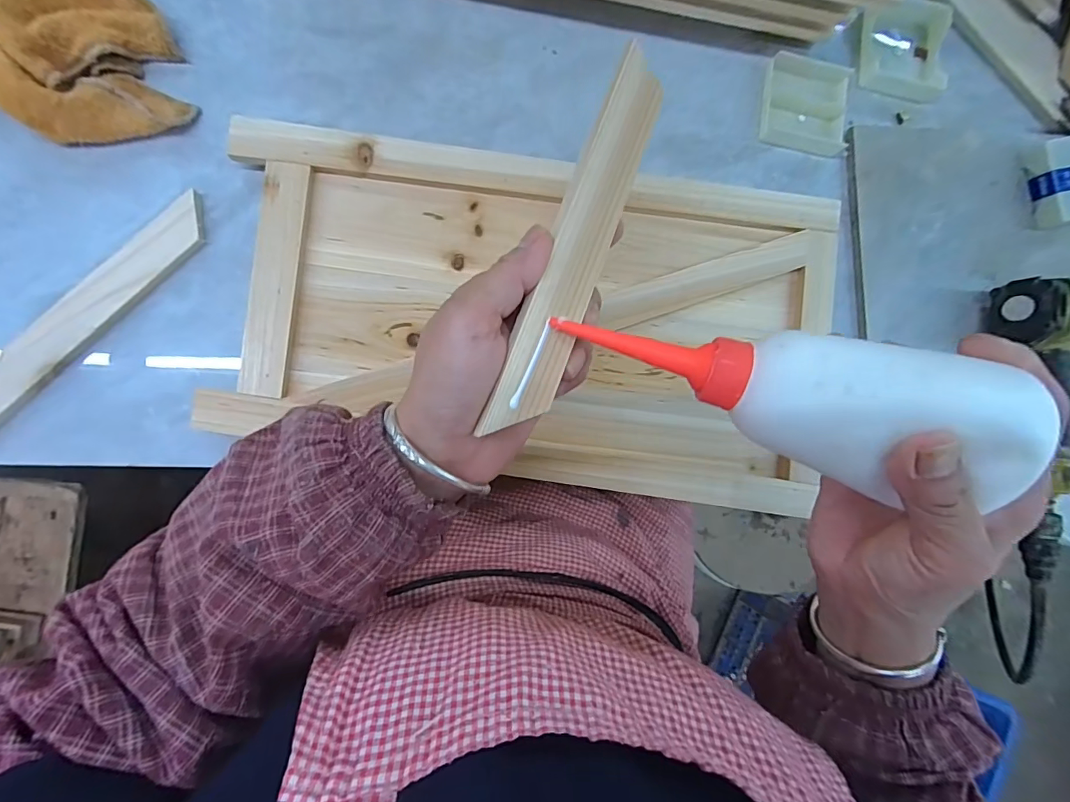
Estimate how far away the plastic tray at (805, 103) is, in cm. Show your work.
Opposite edges: (812, 58), (796, 151)
Physical size: about 7.8 cm
Size in the image = sqrt((812 - 796)^2 + (151 - 58)^2) = 94 px
Focal length: about 460 px
Depth = focal length * physical size / size in the image = 460 * 7.8 / 94 = 38.2 cm
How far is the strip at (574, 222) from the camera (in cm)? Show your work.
Opposite edges: (639, 44), (494, 433)
Physical size: about 18.9 cm
Size in the image = sqrt((639 - 494)^2 + (433 - 44)^2) = 415 px
Depth = focal length * physical size / size in the image = 460 * 18.9 / 415 = 20.9 cm
